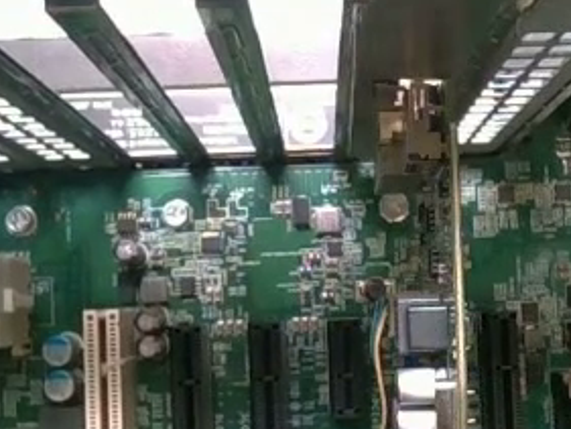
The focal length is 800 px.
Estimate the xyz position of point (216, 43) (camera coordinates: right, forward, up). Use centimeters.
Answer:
(-1.1, 12.9, 2.6)

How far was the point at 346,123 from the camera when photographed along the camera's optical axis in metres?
0.183

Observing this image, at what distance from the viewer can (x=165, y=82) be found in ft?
0.715

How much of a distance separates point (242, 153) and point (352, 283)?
0.148 feet

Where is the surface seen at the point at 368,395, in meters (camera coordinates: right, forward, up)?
(0.022, 0.210, -0.048)

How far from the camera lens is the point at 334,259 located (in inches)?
8.53

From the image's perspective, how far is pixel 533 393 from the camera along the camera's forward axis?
209 mm

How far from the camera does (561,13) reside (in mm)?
117

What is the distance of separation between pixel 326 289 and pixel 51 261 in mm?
74

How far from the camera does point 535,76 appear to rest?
0.148 m

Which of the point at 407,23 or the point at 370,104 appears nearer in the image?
the point at 407,23

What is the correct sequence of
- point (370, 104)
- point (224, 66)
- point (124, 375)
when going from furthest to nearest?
point (124, 375), point (370, 104), point (224, 66)

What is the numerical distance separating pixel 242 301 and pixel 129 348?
3.2 centimetres

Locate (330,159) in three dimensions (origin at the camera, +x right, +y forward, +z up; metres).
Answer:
(0.012, 0.218, 0.015)

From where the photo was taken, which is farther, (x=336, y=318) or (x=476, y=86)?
(x=336, y=318)

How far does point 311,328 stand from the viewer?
21.4 centimetres

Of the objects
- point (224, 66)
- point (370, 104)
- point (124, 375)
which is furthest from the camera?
point (124, 375)

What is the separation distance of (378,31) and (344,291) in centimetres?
10.3

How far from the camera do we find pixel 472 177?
0.218 m

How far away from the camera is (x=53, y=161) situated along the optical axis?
212 mm

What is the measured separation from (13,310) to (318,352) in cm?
7.8
